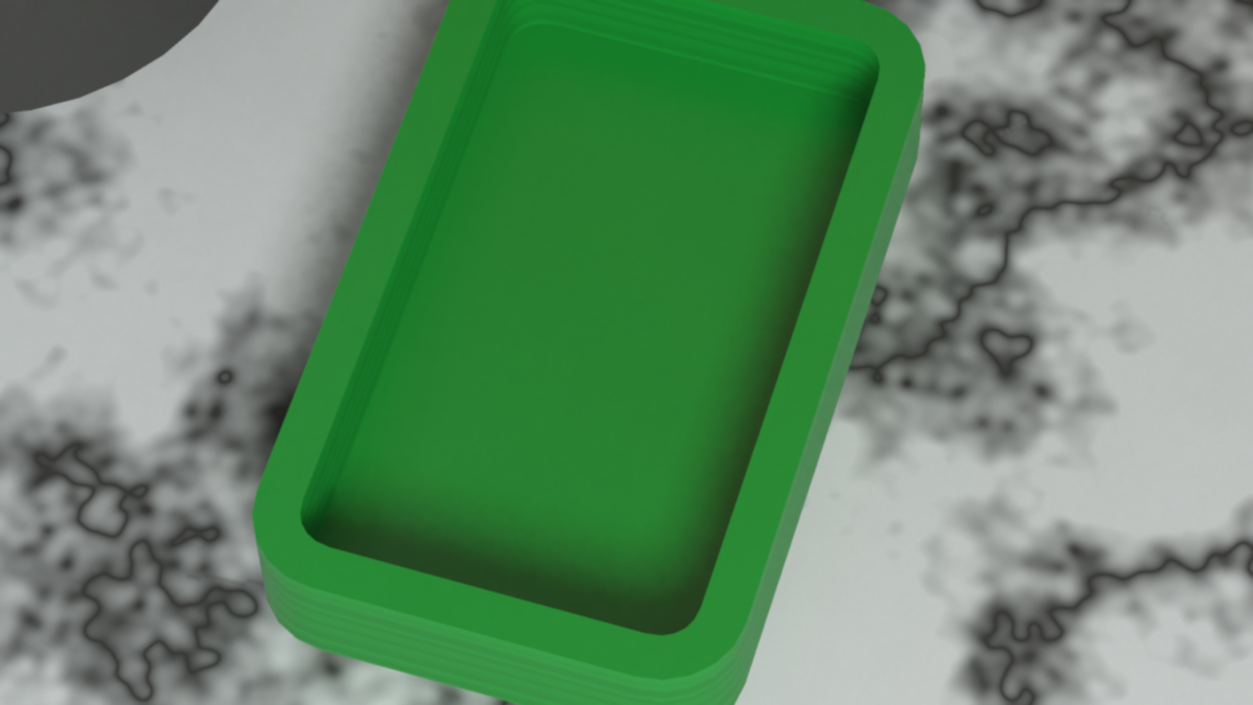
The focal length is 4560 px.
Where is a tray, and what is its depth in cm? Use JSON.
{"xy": [592, 345], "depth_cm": 69.1}
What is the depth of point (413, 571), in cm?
65.3
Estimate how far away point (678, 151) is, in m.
0.708
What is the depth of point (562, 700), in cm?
65.9
